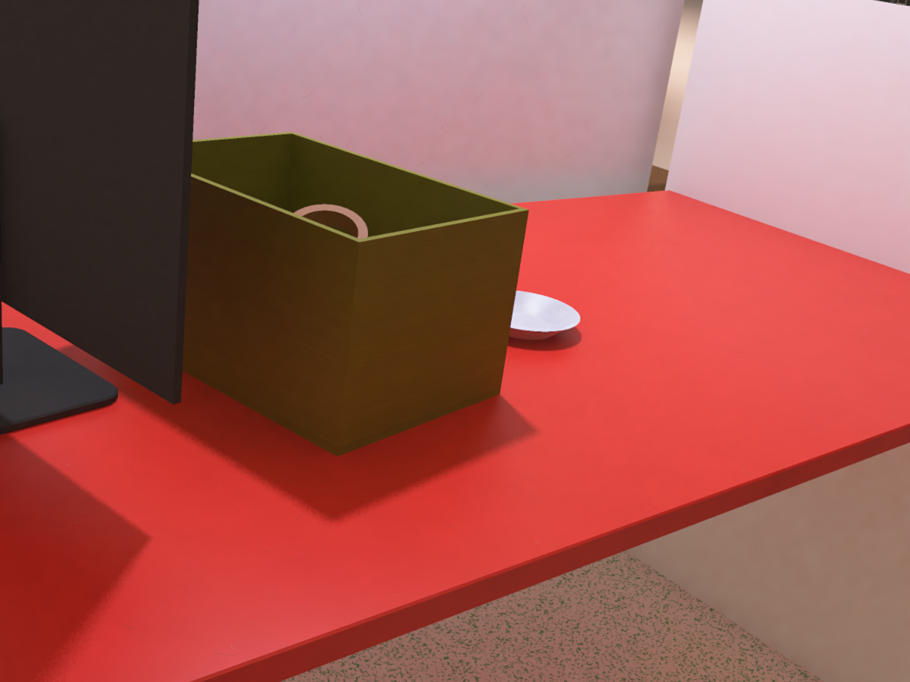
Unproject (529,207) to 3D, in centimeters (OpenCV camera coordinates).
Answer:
(14.2, -25.4, 213.1)

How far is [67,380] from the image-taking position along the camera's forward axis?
3.803 ft

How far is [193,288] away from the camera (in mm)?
1197

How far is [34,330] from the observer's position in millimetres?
1290

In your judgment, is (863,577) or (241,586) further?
(863,577)

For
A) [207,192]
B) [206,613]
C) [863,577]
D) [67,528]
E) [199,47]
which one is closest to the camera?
[206,613]

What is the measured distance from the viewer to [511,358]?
1.400m

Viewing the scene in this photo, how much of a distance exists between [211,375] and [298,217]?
9.25 inches

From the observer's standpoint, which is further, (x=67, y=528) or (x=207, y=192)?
(x=207, y=192)

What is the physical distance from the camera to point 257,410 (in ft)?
3.832

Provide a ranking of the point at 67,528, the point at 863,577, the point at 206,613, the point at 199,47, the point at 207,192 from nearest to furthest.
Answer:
the point at 206,613, the point at 67,528, the point at 207,192, the point at 199,47, the point at 863,577

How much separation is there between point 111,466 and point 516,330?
584 millimetres

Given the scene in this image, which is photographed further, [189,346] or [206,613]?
[189,346]

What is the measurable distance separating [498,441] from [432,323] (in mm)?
145

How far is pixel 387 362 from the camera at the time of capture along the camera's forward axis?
3.649 ft

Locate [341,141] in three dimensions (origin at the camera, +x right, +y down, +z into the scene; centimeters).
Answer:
(-19.5, -34.4, 193.3)

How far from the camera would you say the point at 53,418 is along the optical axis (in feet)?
3.582

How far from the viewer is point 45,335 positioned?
4.207 feet

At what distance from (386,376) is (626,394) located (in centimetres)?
35.3

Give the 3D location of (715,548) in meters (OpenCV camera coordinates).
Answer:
(0.572, 0.456, 2.471)

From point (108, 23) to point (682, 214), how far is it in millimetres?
1525

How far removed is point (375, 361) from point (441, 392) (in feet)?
0.418

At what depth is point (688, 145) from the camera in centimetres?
237.7
